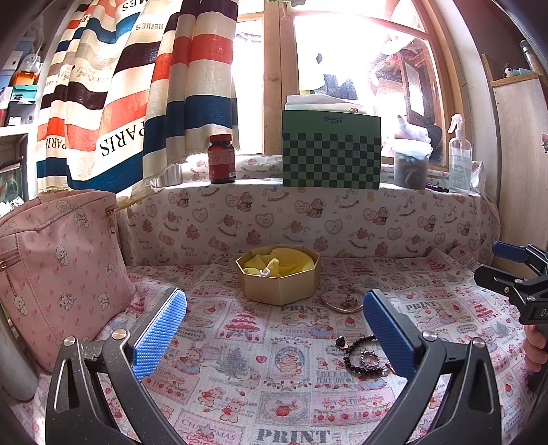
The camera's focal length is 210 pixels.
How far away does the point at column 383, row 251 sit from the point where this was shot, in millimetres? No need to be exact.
400
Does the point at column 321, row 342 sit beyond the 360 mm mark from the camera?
No
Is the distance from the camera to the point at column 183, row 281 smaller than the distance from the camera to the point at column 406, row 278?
No
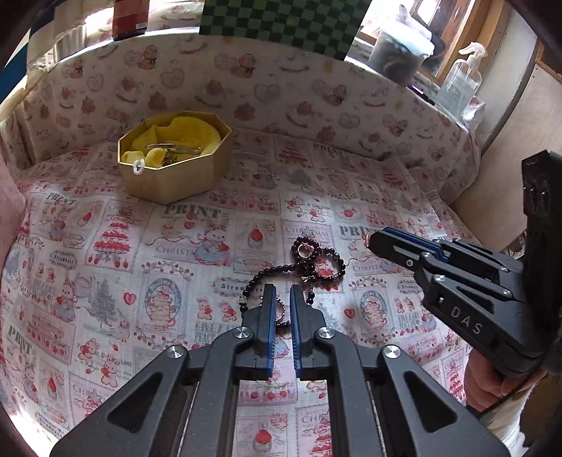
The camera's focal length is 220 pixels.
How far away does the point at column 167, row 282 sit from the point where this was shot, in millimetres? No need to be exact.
142
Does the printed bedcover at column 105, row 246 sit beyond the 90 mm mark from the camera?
Yes
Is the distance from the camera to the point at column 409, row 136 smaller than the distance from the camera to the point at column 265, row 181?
No
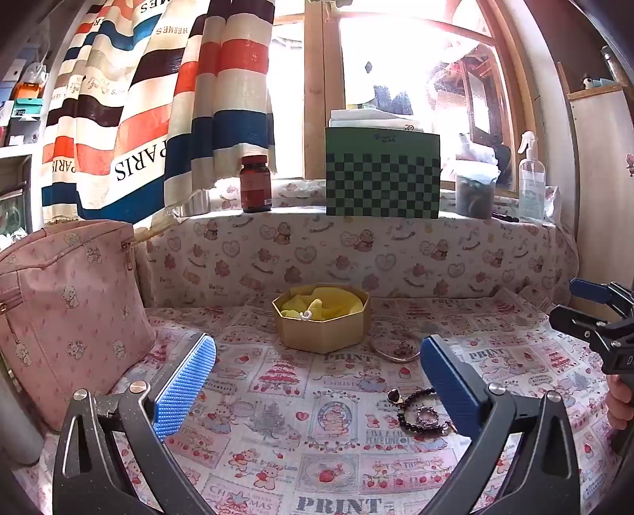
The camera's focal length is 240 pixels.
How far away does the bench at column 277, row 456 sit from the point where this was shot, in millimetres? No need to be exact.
138
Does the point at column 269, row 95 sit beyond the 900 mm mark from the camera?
No
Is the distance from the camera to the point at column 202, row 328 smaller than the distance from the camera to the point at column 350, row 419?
No
